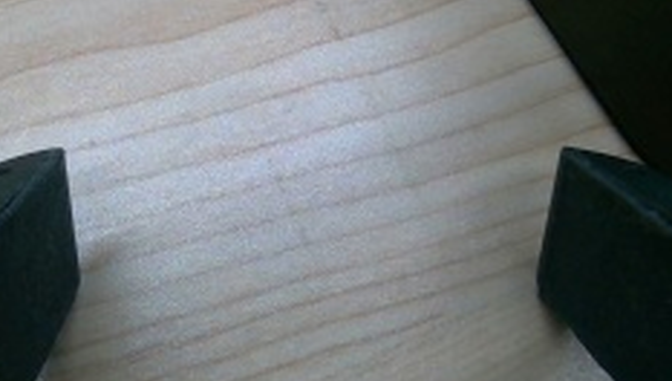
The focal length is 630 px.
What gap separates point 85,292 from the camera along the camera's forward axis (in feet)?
0.318

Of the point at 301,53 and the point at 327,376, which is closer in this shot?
the point at 327,376

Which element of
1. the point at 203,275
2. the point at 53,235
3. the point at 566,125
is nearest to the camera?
the point at 53,235

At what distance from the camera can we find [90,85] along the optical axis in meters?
0.114

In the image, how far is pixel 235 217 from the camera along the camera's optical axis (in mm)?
105

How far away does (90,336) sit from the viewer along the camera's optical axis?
0.094 meters

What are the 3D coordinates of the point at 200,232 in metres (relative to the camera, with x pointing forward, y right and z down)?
(0.104, -0.023, 0.007)

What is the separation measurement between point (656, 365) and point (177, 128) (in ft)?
0.266

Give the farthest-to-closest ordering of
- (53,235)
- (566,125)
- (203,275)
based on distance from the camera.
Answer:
(566,125) → (203,275) → (53,235)

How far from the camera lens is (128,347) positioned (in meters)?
0.094

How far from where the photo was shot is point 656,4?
4.08 inches

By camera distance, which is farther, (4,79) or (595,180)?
(4,79)

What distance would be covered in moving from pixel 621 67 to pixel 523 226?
0.107 ft

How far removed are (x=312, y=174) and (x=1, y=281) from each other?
2.23 inches

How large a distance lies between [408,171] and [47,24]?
0.076 meters

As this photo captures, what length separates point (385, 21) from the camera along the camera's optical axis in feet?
0.417

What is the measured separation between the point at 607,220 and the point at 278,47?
0.225ft

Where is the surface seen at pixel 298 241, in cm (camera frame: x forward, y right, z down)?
(10.5, -0.7, 0.8)

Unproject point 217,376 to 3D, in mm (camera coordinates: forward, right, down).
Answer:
(94, -18, 28)

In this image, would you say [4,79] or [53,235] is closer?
[53,235]

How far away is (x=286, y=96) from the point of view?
11.7 cm

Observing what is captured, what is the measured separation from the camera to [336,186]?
110 mm

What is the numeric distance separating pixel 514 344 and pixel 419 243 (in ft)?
0.071
